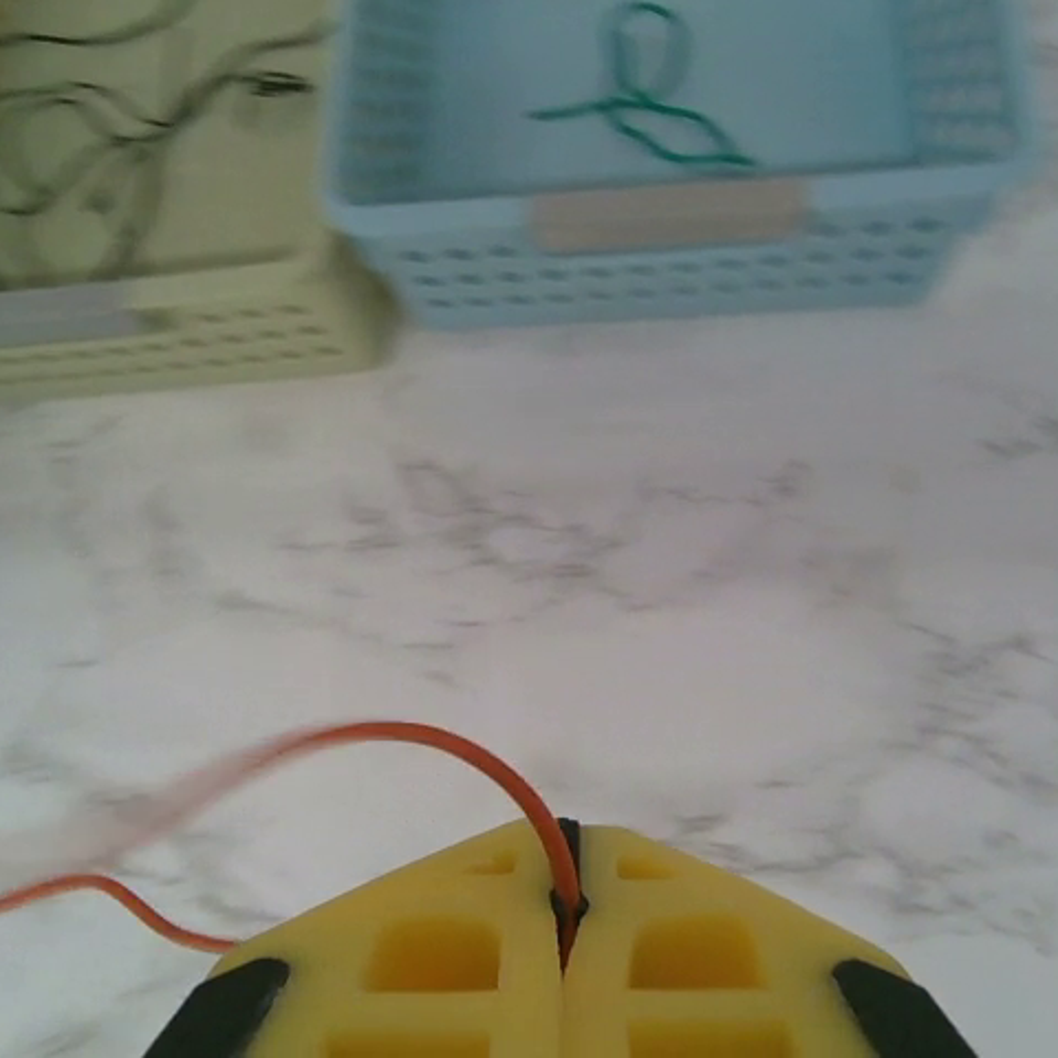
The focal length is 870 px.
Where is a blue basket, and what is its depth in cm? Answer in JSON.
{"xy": [876, 111], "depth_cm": 34.0}
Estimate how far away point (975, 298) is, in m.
0.315
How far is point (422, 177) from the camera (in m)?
0.352
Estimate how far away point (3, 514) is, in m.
0.347
